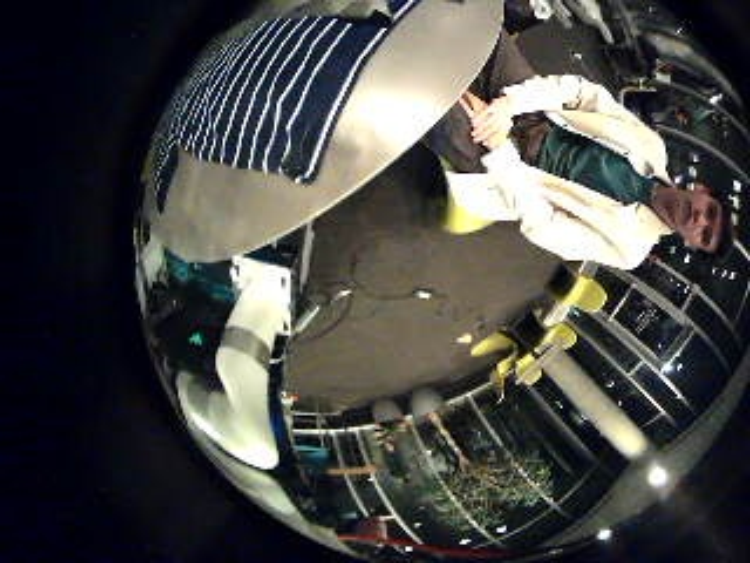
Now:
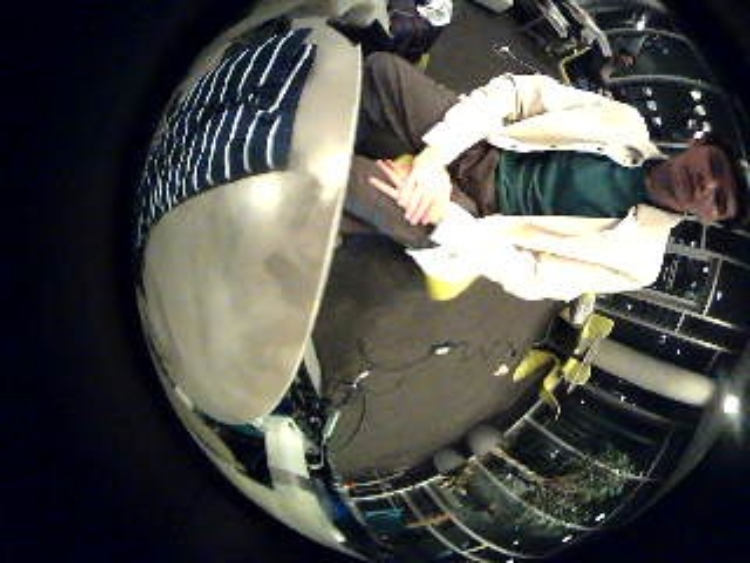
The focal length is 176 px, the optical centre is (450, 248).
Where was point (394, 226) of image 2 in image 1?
[460, 138]
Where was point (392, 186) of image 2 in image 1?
[471, 108]
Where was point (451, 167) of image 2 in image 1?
[513, 119]
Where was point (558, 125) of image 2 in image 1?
[602, 125]
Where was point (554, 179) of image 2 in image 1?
[585, 160]
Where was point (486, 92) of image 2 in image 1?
[558, 80]
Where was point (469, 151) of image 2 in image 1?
[530, 115]
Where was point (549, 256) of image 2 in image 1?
[564, 214]
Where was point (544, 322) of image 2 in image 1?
[518, 311]
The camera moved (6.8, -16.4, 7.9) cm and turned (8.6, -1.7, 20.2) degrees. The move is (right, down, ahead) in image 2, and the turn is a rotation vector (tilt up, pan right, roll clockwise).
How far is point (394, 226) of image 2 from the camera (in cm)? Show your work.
Match in image 1: (460, 138)
Lens distortion: too large to triangulate
Depth ~ 36.6 cm
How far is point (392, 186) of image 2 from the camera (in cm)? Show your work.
Match in image 1: (471, 108)
Lens distortion: too large to triangulate
Depth ~ 34.9 cm
